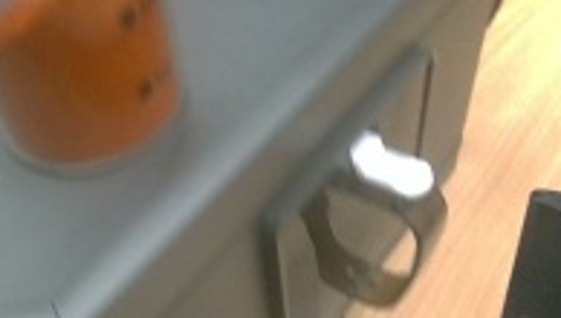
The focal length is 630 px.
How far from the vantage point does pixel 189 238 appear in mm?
122

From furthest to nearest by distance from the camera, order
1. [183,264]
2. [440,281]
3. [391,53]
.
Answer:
[440,281] → [391,53] → [183,264]

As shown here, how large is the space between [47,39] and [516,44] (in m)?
0.278

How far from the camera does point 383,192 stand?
0.165m

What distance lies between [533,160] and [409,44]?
0.143m

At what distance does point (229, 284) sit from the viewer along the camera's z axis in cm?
14.5

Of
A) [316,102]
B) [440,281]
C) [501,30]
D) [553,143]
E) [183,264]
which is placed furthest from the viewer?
[501,30]

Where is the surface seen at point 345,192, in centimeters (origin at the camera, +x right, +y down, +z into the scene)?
(1.6, 0.9, 16.8)

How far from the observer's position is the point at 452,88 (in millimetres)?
231

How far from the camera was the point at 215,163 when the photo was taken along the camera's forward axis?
127mm

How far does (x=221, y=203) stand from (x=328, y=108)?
0.041 meters

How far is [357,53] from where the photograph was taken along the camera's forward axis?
156mm

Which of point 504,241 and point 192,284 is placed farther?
point 504,241

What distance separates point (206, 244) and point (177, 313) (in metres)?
0.016

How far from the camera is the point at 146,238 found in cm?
11.4

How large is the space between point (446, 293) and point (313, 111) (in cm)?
13.5

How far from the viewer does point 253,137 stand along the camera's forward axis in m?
0.133

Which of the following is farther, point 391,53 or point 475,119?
point 475,119

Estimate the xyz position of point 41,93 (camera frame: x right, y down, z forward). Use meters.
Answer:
(-0.061, -0.017, 0.155)

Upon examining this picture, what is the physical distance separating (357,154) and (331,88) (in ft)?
0.073

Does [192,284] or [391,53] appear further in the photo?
[391,53]

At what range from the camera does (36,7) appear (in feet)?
0.464

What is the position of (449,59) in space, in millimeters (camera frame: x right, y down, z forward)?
(52, -31, 216)
